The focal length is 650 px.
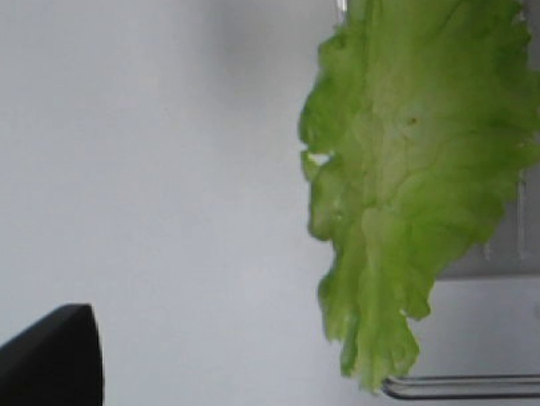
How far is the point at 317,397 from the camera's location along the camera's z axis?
0.831ft

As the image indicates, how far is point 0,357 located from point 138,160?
0.133 m

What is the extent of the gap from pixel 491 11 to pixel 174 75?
100 millimetres

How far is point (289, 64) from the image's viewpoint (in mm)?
206

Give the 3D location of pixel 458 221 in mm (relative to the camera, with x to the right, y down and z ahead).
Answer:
(59, 6, 201)

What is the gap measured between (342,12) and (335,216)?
0.090 metres

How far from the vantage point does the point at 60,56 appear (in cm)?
21.9

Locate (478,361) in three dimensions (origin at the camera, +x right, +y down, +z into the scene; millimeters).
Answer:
(75, 57, 235)

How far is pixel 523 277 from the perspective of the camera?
21.6 centimetres

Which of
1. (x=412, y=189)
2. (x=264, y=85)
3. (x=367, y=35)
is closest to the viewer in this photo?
(x=367, y=35)

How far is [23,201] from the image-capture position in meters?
0.242

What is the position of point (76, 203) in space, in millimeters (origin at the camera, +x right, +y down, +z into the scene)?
(-68, 0, 239)

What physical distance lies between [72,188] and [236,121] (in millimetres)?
64

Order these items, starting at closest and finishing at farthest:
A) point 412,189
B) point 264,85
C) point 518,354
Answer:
1. point 412,189
2. point 264,85
3. point 518,354

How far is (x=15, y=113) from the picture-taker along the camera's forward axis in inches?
9.04

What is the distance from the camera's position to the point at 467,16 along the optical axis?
0.176 m

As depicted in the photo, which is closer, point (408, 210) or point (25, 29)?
point (408, 210)

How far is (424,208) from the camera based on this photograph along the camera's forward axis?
0.193m

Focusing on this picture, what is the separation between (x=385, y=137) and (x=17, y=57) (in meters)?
0.127

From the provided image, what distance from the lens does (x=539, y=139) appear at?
196mm

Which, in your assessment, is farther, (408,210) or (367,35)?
(408,210)

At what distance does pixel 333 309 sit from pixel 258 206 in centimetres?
9.8

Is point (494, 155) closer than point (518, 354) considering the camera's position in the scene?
Yes
